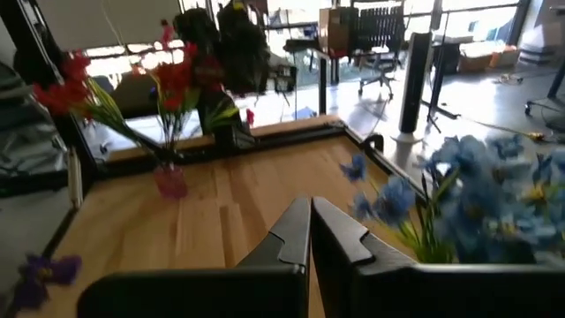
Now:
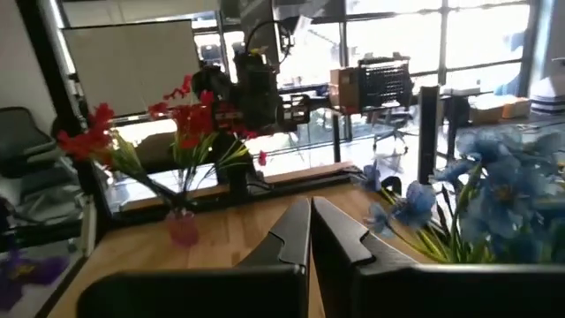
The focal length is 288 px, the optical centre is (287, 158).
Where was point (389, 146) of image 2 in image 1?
[375, 91]
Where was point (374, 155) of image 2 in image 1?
[359, 100]
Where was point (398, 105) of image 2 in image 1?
[388, 51]
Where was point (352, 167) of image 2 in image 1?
[338, 121]
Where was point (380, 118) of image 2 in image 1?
[368, 62]
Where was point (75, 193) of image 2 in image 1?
[51, 134]
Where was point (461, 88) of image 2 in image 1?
[453, 36]
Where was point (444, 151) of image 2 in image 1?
[428, 100]
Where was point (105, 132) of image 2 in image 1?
[82, 84]
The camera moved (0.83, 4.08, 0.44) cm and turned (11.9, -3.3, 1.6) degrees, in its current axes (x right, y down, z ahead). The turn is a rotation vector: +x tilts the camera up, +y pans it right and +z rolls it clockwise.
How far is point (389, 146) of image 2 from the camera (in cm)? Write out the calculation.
Same point in image 1: (375, 91)
Lens distortion: small
Without the rotation = (375, 91) rotated by (-11.9, 3.3, -1.6) degrees = (390, 149)
Parallax in y = 149 - 146 = 3 px, too small to triangulate
Estimated depth: about 380.4 cm
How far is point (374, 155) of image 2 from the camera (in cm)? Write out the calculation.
Same point in image 1: (359, 100)
Lens distortion: small
Without the rotation = (359, 100) rotated by (-11.9, 3.3, -1.6) degrees = (374, 158)
Parallax in y = 158 - 155 = 3 px, too small to triangulate
Estimated depth: about 366.6 cm
